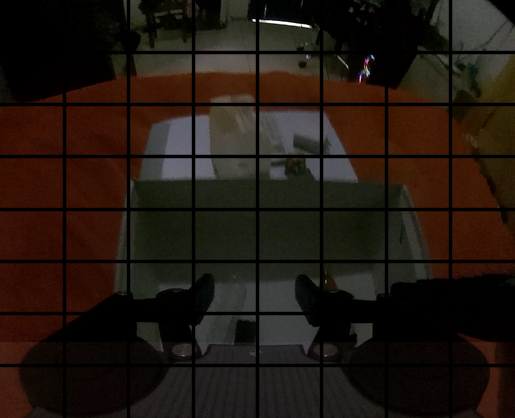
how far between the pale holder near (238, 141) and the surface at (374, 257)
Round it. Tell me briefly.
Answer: Close to 0.28 m.
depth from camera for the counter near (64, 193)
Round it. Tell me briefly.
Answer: Close to 0.36 m.
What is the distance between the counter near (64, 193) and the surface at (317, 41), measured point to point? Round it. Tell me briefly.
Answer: Around 2.35 m, point to point.
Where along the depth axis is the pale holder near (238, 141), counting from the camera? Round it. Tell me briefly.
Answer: About 0.34 m from the camera.
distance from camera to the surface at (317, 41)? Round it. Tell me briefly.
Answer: 1.73 m or so.
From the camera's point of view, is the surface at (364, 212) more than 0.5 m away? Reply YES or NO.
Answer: NO
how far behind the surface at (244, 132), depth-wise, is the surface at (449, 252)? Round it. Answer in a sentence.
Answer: The surface at (449, 252) is farther by 0.06 m.
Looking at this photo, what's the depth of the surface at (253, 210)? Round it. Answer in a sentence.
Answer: The surface at (253, 210) sits about 0.31 m away.
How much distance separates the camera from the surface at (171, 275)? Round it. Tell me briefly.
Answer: Roughly 0.32 m.
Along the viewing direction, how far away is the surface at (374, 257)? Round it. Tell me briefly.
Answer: 0.36 m from the camera.
